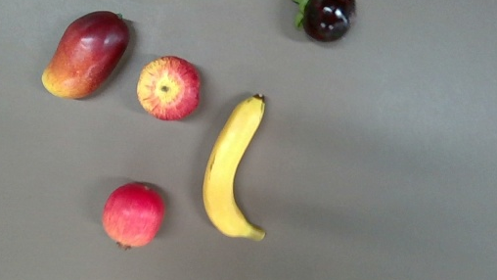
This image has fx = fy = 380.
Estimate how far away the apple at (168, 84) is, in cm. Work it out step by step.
Real span ≈ 7.0 cm
Edges: (168, 56), (168, 119)
Apparent span = 119 - 56 = 63 px
Distance = focal length · real span / apparent span = 380 · 7.0 / 63 = 42.2 cm
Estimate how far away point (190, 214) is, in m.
0.523
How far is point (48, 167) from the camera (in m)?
0.515
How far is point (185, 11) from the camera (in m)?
0.457
